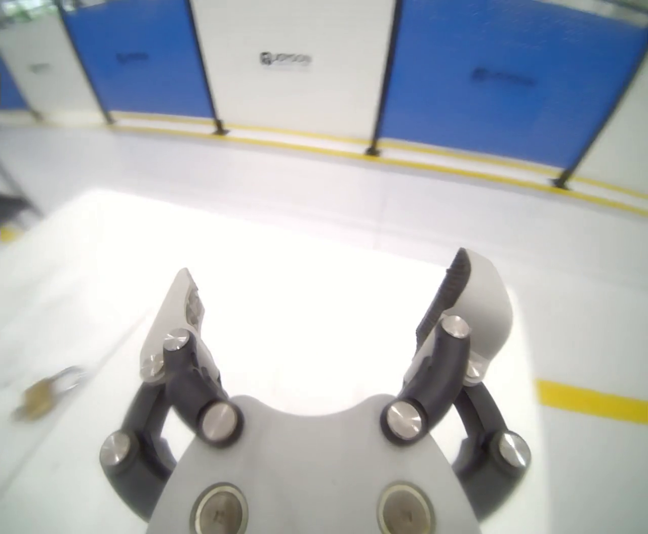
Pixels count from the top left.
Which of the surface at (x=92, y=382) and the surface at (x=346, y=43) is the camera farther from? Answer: the surface at (x=346, y=43)
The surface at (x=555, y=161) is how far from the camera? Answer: ~1.65 m
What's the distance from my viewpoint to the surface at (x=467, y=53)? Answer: ~1.40 m
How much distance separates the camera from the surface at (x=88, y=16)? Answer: ~1.72 m
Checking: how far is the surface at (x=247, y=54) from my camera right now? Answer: ~1.77 m
